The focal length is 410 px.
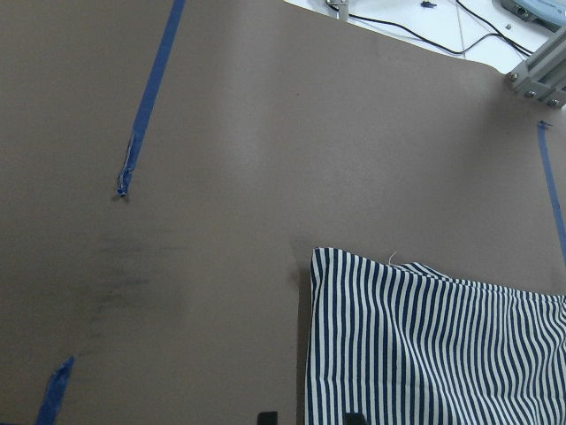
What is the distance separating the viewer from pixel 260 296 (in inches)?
11.26

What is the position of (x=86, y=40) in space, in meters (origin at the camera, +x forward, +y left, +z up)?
(0.331, 0.159, 0.141)

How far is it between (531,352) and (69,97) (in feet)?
1.344

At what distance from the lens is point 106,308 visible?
0.255 m

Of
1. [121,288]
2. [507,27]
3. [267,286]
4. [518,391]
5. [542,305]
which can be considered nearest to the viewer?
[121,288]

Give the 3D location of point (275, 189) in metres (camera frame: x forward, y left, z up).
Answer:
(0.325, 0.006, 0.020)

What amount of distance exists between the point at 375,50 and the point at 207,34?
17.3 cm

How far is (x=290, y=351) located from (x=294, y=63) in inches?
10.15

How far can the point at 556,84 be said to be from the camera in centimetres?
43.9

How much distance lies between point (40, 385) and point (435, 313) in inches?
10.53

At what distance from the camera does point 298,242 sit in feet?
1.023

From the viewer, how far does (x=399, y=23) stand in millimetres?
632

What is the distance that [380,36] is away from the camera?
43.7 centimetres

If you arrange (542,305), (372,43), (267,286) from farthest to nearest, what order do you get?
(372,43)
(542,305)
(267,286)

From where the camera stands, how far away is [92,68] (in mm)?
322

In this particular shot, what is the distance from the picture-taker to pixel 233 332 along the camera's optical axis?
10.67 inches

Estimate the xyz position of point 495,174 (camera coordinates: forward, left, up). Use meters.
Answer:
(0.402, -0.207, 0.039)

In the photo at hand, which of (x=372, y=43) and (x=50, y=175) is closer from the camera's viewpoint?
(x=50, y=175)

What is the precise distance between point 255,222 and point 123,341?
119mm

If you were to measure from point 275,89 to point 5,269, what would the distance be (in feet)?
0.809

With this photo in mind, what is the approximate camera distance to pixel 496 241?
368 mm

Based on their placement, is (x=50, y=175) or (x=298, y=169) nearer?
(x=50, y=175)

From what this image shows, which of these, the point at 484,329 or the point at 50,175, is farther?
the point at 484,329
